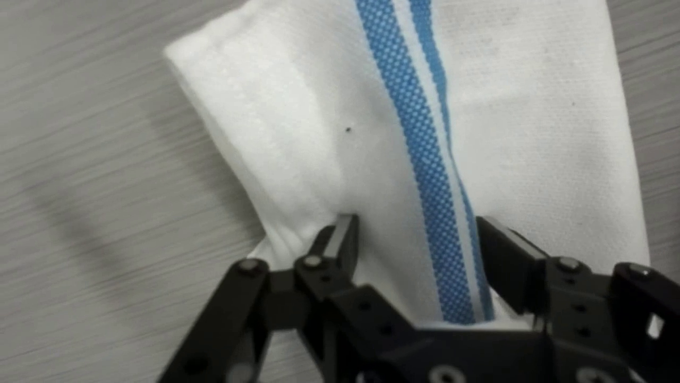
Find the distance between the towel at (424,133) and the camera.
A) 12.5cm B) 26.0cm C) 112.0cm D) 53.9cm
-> A
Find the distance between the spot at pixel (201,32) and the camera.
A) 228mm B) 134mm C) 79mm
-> B
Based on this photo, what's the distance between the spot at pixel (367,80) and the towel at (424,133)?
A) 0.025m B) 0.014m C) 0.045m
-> A
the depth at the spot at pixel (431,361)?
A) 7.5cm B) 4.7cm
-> A
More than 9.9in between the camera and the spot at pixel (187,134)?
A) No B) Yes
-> A
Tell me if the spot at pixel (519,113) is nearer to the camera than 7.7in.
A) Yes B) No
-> A
